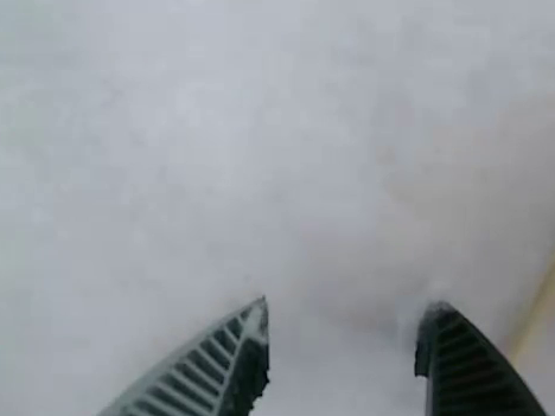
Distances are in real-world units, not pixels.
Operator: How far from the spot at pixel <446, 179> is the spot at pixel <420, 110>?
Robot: about 1.6 centimeters
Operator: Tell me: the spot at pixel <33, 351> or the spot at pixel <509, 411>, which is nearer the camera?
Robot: the spot at pixel <509, 411>
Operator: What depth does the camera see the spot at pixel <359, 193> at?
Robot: about 12.3 centimeters
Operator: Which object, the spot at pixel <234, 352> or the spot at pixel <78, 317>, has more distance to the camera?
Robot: the spot at pixel <78, 317>
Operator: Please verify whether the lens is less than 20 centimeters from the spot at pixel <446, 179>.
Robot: yes
